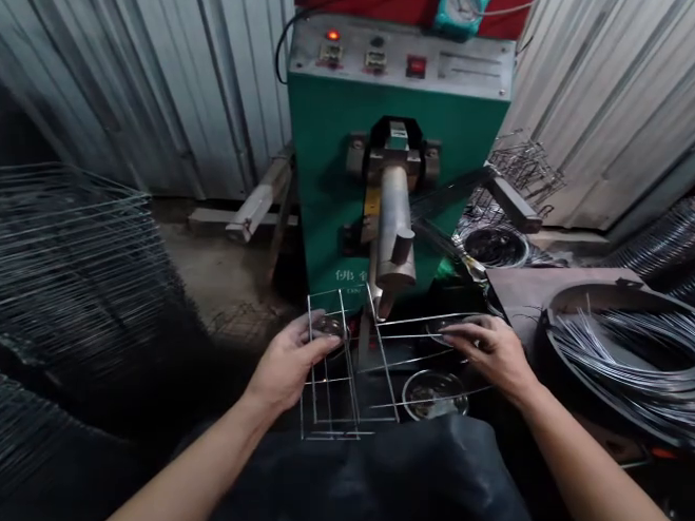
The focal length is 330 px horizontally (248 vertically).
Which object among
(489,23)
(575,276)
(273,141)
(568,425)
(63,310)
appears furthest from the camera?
(273,141)

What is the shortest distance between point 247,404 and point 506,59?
28.10 inches

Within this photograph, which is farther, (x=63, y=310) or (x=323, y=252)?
(x=323, y=252)

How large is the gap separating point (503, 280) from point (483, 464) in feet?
1.630

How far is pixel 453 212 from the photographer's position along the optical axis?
0.690 meters

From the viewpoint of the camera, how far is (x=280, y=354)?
1.217ft

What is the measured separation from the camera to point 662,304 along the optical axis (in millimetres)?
645

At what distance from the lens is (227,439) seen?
325mm

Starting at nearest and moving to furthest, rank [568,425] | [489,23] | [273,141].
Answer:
[568,425], [489,23], [273,141]

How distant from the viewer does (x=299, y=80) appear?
502 millimetres

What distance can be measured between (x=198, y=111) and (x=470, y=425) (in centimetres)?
136.2

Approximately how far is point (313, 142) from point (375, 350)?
0.762 m

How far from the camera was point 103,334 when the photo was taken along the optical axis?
65.3 cm

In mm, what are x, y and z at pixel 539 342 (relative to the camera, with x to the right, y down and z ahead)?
(392, 225, 645)

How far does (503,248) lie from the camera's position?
3.711 ft

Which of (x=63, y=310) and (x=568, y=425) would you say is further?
(x=63, y=310)

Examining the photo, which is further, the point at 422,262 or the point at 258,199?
the point at 422,262

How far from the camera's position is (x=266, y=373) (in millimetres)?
356

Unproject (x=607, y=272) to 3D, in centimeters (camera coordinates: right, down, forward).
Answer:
(70.7, 4.8, 81.0)

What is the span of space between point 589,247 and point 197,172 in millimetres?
1893

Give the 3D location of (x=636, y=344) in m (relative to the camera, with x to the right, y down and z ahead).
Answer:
(0.602, 0.238, 0.622)

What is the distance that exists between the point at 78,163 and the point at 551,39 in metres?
1.713

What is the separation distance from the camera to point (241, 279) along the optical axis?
1381 mm
